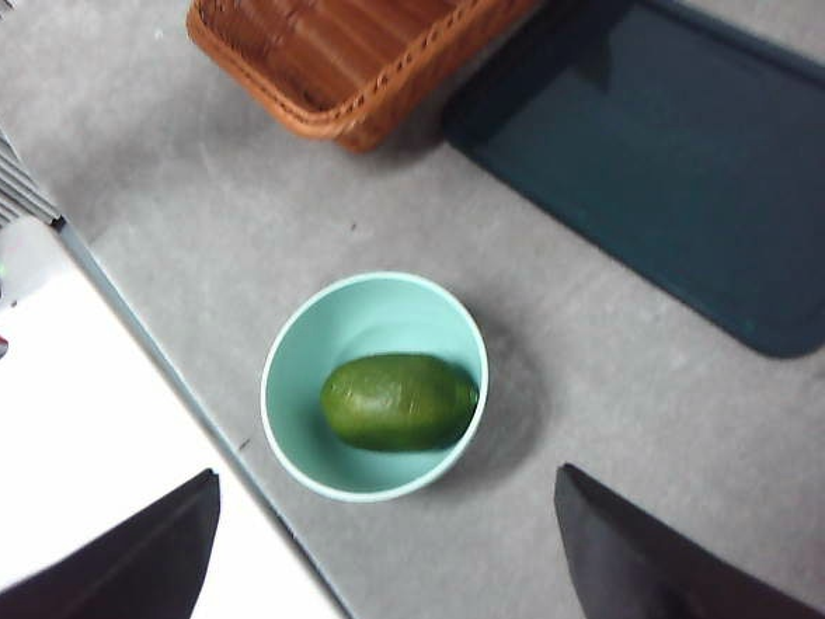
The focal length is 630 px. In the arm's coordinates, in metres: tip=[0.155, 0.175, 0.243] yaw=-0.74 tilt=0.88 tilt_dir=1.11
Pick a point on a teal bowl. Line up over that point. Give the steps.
Teal bowl: pixel (295, 456)
Where the gripper would land: (529, 589)
Offset right in the image ≈ -0.104 m
Offset up in the image ≈ 0.059 m
Image right, in the arm's axes = (cos(yaw), sin(yaw)) = (cos(-0.74), sin(-0.74)) = (0.738, -0.674)
Image up, in the arm's axes = (-sin(yaw), cos(yaw)) = (0.674, 0.738)
Move = offset right · image right + offset up · image up = -0.104 · (0.738, -0.674) + 0.059 · (0.674, 0.738) = (-0.037, 0.114) m
Target = tip + move = (0.155, 0.175) + (-0.037, 0.114) = (0.118, 0.289) m
Length of the move = √((-0.037)² + 0.114²) = 0.120 m
Lined up to begin with (within 0.02 m)? 0.120 ≥ 0.02, so no
